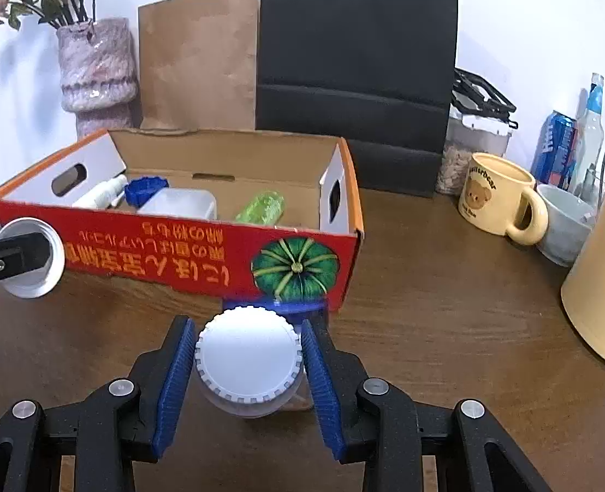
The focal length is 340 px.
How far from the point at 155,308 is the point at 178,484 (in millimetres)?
134

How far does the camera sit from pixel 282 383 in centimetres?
10.2

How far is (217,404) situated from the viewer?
104 millimetres

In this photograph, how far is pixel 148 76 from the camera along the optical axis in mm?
440

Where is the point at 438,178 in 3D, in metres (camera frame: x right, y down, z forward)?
(0.198, -0.094, 0.449)

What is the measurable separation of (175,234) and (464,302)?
0.244 meters

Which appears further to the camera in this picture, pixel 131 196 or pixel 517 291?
pixel 131 196

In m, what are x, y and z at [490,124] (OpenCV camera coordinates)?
(0.260, -0.157, 0.381)

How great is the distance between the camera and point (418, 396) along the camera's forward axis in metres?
0.191

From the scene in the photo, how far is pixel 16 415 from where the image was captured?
0.048 metres

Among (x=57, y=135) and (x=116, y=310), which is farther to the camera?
(x=57, y=135)

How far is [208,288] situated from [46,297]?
143 millimetres

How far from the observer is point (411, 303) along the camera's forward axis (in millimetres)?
264

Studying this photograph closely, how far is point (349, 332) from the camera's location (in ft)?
0.767

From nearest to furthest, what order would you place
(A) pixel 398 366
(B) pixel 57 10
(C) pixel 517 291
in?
(A) pixel 398 366
(C) pixel 517 291
(B) pixel 57 10

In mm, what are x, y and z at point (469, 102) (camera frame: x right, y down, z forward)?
(232, -186, 383)

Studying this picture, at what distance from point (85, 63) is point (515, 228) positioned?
0.626 metres

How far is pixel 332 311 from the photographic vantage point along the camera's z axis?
0.247m

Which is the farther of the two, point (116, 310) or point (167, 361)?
point (116, 310)

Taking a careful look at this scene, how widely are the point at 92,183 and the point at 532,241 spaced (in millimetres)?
540

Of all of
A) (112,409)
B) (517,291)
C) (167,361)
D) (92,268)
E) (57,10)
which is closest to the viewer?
(112,409)

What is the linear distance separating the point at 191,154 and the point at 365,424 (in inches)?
16.17

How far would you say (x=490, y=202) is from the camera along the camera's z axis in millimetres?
361
